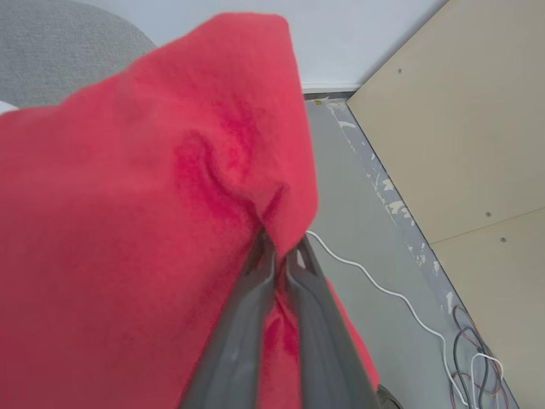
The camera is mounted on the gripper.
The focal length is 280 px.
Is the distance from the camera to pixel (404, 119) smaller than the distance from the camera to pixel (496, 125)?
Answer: nope
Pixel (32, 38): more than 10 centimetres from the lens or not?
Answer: yep
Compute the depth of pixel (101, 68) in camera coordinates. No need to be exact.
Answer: around 25 centimetres
